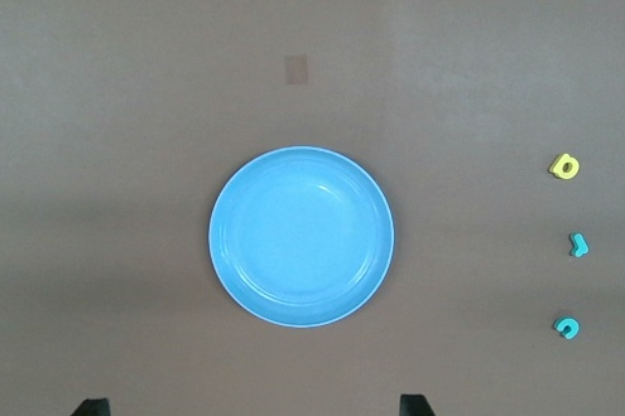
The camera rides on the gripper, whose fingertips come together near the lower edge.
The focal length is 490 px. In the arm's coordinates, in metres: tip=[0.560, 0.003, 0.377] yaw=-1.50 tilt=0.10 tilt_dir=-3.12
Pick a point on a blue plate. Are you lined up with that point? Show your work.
Blue plate: at (301, 225)
Where the gripper would land: (281, 216)
Gap right in the image ≈ 0.021 m
Gap up in the image ≈ -0.011 m
Image right, in the arm's axes = (cos(yaw), sin(yaw)) = (cos(-1.50), sin(-1.50)) = (0.071, -0.997)
Image up, in the arm's axes = (-sin(yaw), cos(yaw)) = (0.997, 0.071)
Move = gap right * image right + gap up * image up = 0.021 * (0.071, -0.997) + (-0.011) * (0.997, 0.071) = (-0.009, -0.022) m
Target = tip + move = (0.560, 0.003) + (-0.009, -0.022) = (0.551, -0.019) m
Distance to move = sqrt((-0.009)^2 + (-0.022)^2) = 0.024 m
Lined up (within 0.02 m)? 0.024 >= 0.02, so no
